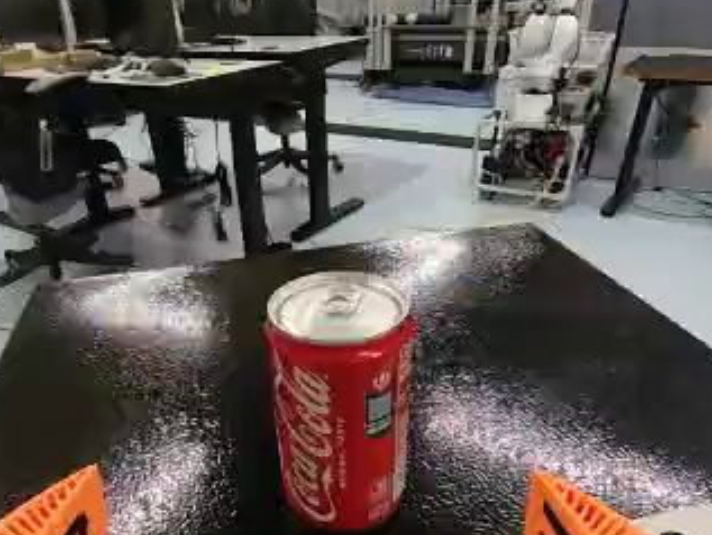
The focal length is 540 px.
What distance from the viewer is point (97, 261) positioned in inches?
87.05

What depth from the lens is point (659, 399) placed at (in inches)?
12.45

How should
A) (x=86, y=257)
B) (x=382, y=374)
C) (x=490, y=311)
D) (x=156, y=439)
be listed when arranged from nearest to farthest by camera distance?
1. (x=382, y=374)
2. (x=156, y=439)
3. (x=490, y=311)
4. (x=86, y=257)

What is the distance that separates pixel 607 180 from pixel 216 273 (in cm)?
322.7

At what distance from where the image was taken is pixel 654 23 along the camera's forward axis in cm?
301.9

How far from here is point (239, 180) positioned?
2191 mm

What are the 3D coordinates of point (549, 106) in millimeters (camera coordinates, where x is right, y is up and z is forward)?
(906, 731, 2799)

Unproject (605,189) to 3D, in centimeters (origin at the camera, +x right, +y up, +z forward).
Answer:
(136.9, 39.9, 320.1)

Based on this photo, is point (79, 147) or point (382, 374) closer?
point (382, 374)

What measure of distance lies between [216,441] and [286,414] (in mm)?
99

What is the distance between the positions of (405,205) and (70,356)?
2717 mm

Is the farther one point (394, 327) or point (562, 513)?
point (394, 327)

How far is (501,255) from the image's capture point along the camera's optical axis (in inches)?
19.61

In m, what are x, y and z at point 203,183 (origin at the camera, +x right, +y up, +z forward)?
(-0.937, 0.498, 3.383)

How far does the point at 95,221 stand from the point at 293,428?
113.44 inches

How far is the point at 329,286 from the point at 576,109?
2926mm

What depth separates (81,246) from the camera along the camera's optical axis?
7.635 ft

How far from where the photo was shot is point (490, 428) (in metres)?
0.294

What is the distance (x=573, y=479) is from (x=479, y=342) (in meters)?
0.126

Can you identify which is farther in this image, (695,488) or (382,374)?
(695,488)

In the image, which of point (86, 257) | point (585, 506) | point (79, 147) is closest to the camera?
point (585, 506)

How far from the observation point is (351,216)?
2877 mm

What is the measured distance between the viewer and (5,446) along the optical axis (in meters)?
0.279
